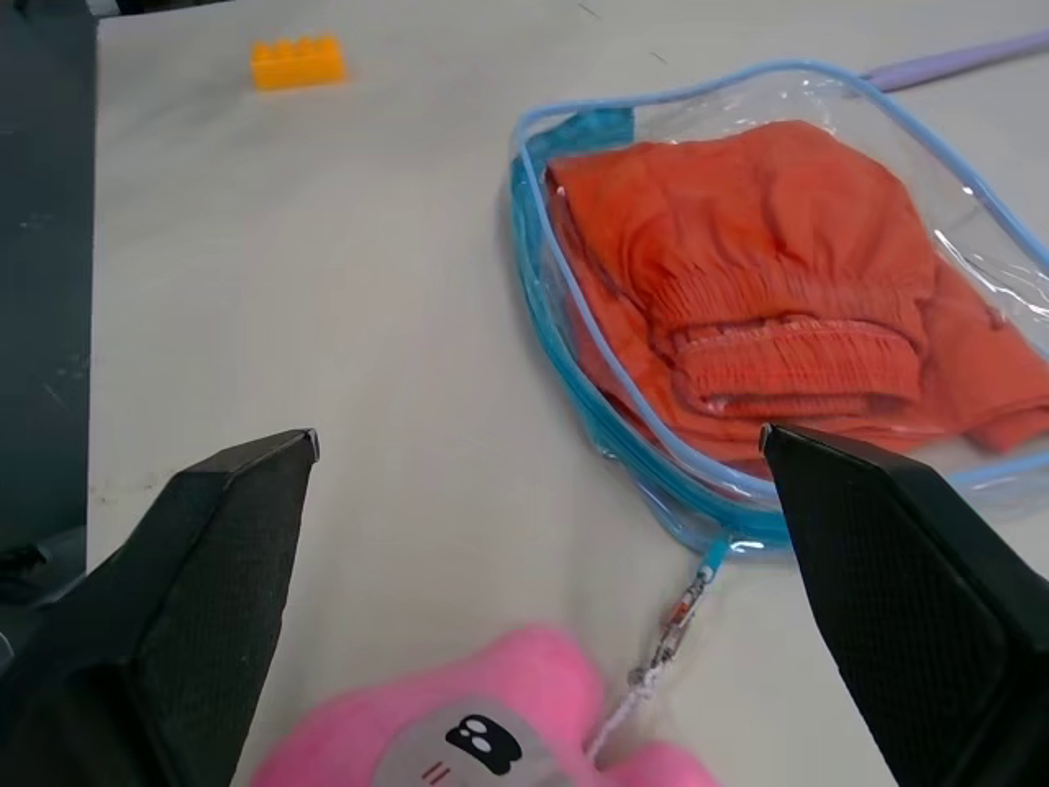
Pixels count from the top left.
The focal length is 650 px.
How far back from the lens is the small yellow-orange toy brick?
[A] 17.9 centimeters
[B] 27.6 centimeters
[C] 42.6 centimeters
C
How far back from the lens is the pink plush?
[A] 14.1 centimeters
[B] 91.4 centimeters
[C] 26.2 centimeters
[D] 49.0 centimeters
A
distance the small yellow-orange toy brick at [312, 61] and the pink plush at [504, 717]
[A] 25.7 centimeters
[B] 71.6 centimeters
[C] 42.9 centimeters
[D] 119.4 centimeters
C
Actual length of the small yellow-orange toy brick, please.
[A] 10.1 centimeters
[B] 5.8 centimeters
B
